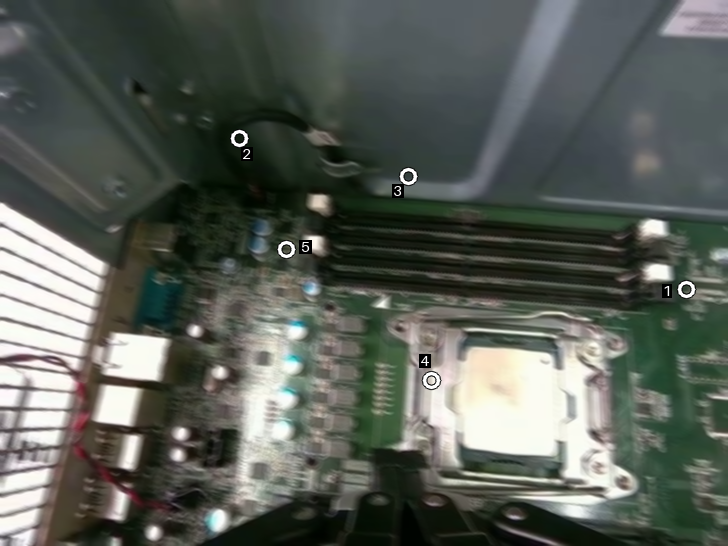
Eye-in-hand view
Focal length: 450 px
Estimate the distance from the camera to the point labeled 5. 0.214 m.
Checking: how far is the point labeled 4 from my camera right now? 0.188 m.
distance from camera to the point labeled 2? 0.181 m.
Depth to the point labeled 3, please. 0.212 m.
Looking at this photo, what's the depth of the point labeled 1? 0.203 m.
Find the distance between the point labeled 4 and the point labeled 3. 0.094 m.
